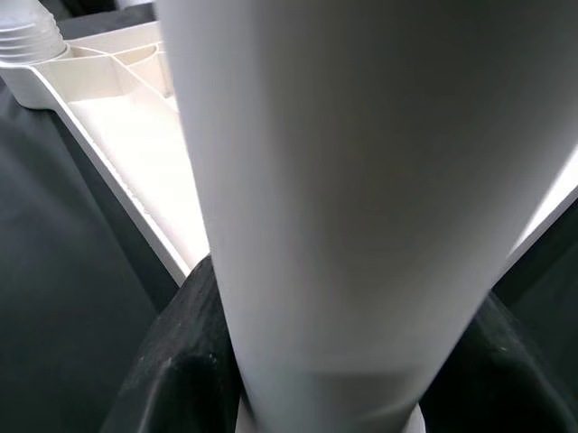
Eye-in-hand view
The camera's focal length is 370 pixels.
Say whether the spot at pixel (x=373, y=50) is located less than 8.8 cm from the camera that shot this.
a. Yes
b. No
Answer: a
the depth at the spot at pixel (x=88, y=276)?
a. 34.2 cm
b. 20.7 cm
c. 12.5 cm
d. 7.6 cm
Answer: b
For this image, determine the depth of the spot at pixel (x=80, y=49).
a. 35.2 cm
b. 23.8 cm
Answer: a
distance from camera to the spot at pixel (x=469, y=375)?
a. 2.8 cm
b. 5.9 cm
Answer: b
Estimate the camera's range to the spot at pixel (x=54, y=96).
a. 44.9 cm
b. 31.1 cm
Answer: b
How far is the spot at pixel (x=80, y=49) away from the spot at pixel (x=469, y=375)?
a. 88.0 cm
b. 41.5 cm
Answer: b
